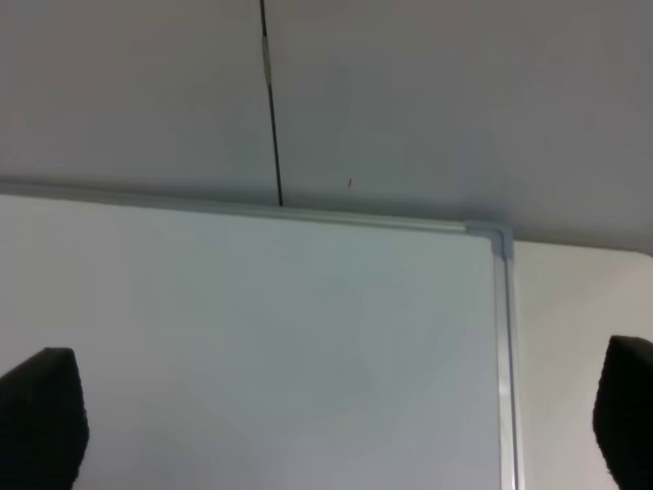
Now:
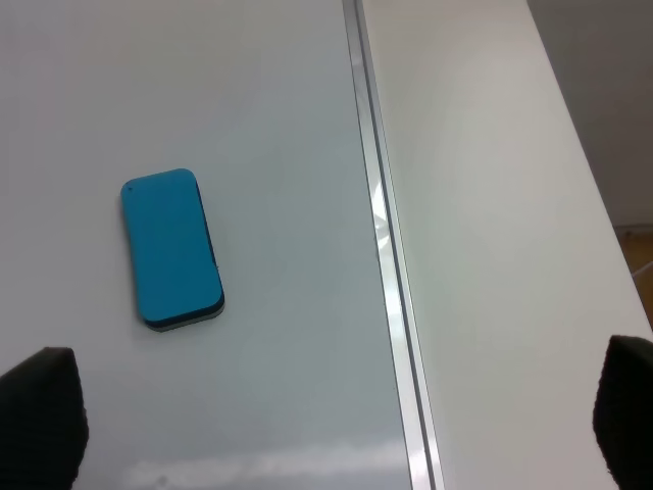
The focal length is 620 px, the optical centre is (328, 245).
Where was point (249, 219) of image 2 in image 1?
out of view
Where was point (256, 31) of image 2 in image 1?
[405, 336]
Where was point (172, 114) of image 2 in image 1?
[313, 431]
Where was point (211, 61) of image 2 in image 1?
[358, 368]
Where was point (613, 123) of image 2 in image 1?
out of view
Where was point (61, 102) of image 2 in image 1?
[211, 397]
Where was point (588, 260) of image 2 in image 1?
out of view
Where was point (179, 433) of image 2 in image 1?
out of view
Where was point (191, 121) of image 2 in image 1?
[330, 443]
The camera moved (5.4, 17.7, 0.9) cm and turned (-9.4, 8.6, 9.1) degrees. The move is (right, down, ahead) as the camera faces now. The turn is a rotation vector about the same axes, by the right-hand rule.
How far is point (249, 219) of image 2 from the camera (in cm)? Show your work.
Match in image 1: out of view, so can't triangulate
Estimated depth: about 44.9 cm
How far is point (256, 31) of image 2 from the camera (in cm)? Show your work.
Match in image 1: (405, 336)
Lens distortion: small
Corrected for the turn = (405, 336) rotated by (9.4, -8.6, -9.1) degrees = (317, 228)
Parallax in y = 228 - 31 = 197 px
Pixels from centre = 228 - 245 = -17 px
Depth = (focal length * move down - pixels from centre * move ahead) / parallax = (620 * 17.7 - (-17) * 0.9) / 197 = (10974 - (-15.3)) / 197 = 10989.3 / 197 = 55.8 cm
